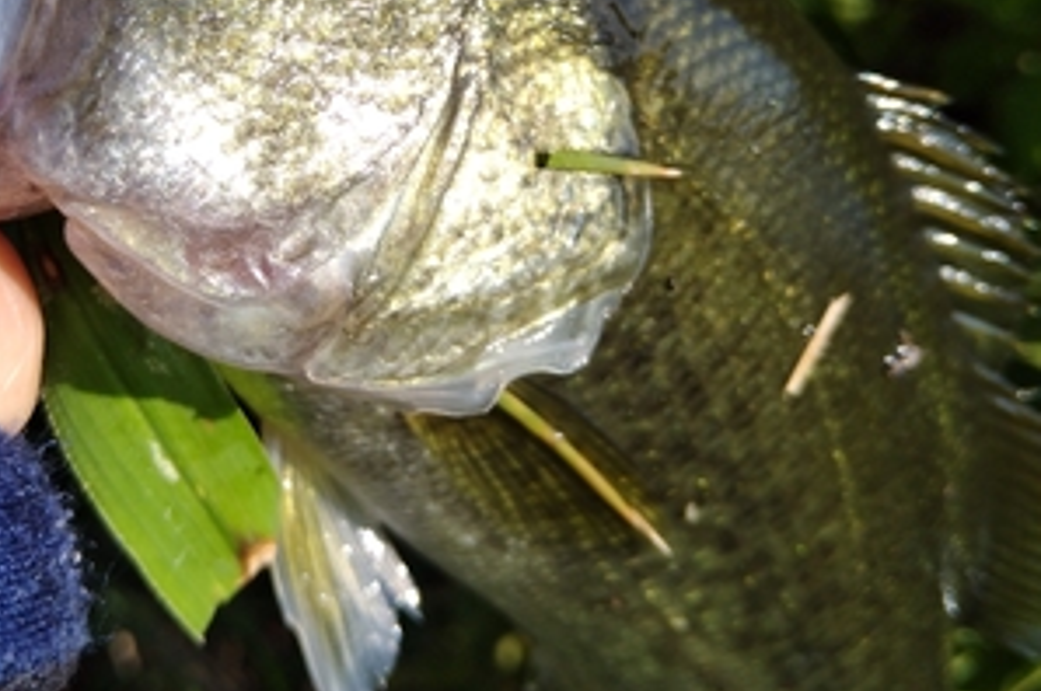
How far from the green leaf @ column 151, row 441 is pixel column 780, row 253, in millimeters? Tell me briefly.
Roughly 55 mm.

Could you check which is nearer to the camera, pixel column 54, row 120 or pixel column 780, row 253? Tell me briefly.
Pixel column 54, row 120 is closest.

Between pixel column 204, row 259 and pixel column 550, row 528, which is further from where the shot was taken? Tell me briefly.
pixel column 550, row 528

How far back from the lens is the green leaf @ column 151, row 441, in millimeters? Tell me briefly.
It's 191 mm away.

Checking: how far is pixel column 550, row 528 from pixel column 204, row 259, in millimeters? Tell me briefly.
That's roughly 46 mm.

